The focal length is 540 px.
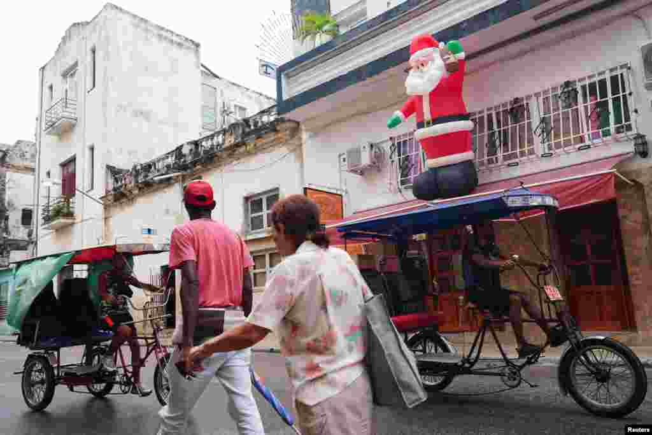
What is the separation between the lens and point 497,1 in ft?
32.1

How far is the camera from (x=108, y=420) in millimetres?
5379

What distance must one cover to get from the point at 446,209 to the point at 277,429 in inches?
110

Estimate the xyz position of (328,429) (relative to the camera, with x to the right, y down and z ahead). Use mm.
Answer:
(8, 796, 2012)

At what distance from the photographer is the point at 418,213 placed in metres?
5.96

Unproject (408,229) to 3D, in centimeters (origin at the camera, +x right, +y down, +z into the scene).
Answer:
(106, 16, 688)

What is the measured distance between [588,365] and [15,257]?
34349 millimetres

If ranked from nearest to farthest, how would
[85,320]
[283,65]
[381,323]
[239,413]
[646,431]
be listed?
[381,323]
[239,413]
[646,431]
[85,320]
[283,65]

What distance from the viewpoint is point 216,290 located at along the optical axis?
10.5 feet

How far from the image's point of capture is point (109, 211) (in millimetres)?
21641

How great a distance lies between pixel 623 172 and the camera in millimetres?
8508

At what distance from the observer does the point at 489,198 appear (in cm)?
535

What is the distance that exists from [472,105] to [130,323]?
7760mm

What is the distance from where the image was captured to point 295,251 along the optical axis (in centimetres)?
228

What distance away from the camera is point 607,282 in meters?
9.16

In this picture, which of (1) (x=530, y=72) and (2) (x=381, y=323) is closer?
(2) (x=381, y=323)

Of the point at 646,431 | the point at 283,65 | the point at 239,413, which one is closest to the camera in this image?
the point at 239,413

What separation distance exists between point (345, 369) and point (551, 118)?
882 centimetres

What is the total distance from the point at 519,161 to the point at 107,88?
17.8m

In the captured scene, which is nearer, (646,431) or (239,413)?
(239,413)

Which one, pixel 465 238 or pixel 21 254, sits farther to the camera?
pixel 21 254

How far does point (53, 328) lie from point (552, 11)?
910 cm

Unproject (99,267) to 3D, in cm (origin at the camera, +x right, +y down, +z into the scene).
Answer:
(-278, 61, 659)
